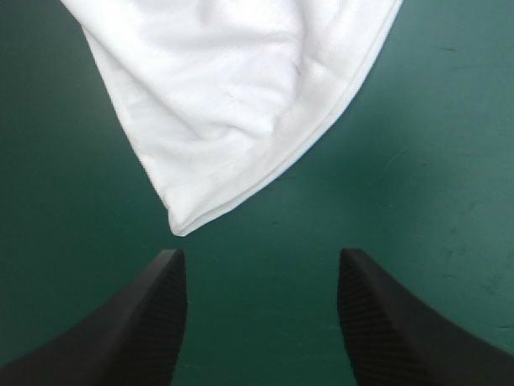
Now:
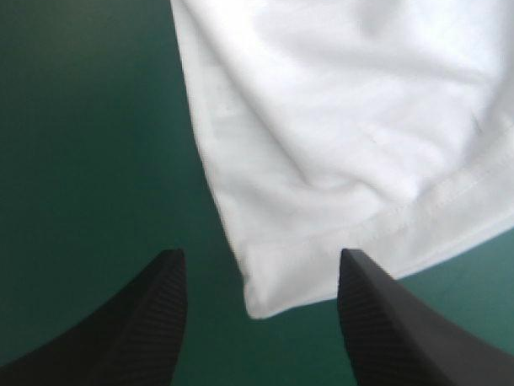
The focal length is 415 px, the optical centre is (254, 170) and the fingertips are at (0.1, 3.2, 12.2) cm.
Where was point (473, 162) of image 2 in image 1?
[299, 95]
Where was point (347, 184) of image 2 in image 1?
[224, 131]
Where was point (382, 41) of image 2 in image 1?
[211, 26]
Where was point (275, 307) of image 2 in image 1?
[190, 225]
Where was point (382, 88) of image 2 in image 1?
[229, 59]
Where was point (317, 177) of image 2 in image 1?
[202, 130]
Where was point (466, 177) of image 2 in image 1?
[297, 106]
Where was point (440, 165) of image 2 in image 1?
[282, 103]
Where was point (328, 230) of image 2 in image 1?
[220, 167]
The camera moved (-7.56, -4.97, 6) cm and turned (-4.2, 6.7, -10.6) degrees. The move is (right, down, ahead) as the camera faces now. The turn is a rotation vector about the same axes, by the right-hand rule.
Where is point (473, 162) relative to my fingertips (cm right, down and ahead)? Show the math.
In image 1: (299, 95)
Lens distortion: small
Without the rotation = (299, 95) rotated by (4.2, -6.7, 10.6) degrees = (267, 69)
Parallax in x = 267 - 473 = -206 px
Pixels from centre = 267 - 254 = 13 px
Depth = (focal length * move right - pixels from centre * move ahead) / parallax = (415 * (-7.56) - 13 * 6) / (-206) = (-3137.4 - 78) / (-206) = -3215.4 / (-206) = 15.6 cm
Right of the camera = (x - centre x) * depth / focal length = (473 - 254) * 15.6 / 415 = 8.2 cm
Down from the camera = (y - centre y) * depth / focal length = (162 - 170) * 15.6 / 415 = -0.3 cm
Offset = (right, down, depth) - fingertips = (8.2, -0.3, 15.6) - (0.1, 3.2, 12.2) = (8.1, -3.5, 3.4) cm
Would the fingertips close on that exact spot? no
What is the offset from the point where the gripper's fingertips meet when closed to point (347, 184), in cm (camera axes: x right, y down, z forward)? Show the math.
In image 1: (224, 131)
Lens distortion: small
Without the rotation = (224, 131) rotated by (4.2, -6.7, 10.6) degrees = (185, 90)
Parallax in x = 185 - 347 = -162 px
Pixels from centre = 185 - 254 = -69 px
Depth = (focal length * move right - pixels from centre * move ahead) / parallax = (415 * (-7.56) - (-69) * 6) / (-162) = (-3137.4 - (-414)) / (-162) = -2723.4 / (-162) = 16.8 cm
Right of the camera = (x - centre x) * depth / focal length = (347 - 254) * 16.8 / 415 = 3.8 cm
Down from the camera = (y - centre y) * depth / focal length = (184 - 170) * 16.8 / 415 = 0.6 cm
Offset = (right, down, depth) - fingertips = (3.8, 0.6, 16.8) - (0.1, 3.2, 12.2) = (3.7, -2.6, 4.6) cm
Would the fingertips close on that exact spot? no
